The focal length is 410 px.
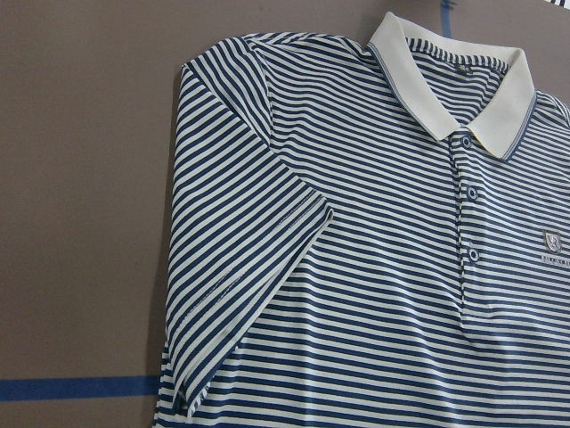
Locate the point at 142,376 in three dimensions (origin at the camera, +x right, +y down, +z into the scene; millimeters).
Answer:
(-78, 88, 227)

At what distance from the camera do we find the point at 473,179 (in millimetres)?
342

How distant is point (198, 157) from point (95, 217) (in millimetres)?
72

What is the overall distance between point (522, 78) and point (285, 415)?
37.8 centimetres

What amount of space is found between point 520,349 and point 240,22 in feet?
1.082

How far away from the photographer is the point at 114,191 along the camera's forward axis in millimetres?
251

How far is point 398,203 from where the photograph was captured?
0.318 meters

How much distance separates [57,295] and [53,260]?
0.064ft

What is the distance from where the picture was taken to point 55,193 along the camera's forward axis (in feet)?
0.784

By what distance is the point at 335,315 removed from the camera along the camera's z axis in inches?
10.66

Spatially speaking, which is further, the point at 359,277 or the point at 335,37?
the point at 335,37

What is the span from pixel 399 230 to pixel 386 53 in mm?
154

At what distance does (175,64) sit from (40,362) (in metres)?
0.205

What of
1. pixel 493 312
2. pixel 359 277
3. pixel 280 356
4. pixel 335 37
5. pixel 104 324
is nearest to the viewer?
pixel 104 324

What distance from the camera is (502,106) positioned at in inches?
15.28

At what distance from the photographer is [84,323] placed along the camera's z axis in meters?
0.224

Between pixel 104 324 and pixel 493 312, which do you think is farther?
pixel 493 312

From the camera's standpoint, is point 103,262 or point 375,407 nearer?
point 103,262

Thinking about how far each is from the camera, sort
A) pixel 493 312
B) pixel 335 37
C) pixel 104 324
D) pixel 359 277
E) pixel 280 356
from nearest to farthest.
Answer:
pixel 104 324
pixel 280 356
pixel 359 277
pixel 493 312
pixel 335 37

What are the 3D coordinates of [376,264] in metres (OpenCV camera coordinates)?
(0.064, 0.034, 0.293)

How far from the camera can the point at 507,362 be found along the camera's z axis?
302mm

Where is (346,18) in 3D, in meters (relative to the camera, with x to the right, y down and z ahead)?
(0.054, -0.176, 0.369)

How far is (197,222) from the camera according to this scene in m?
0.253
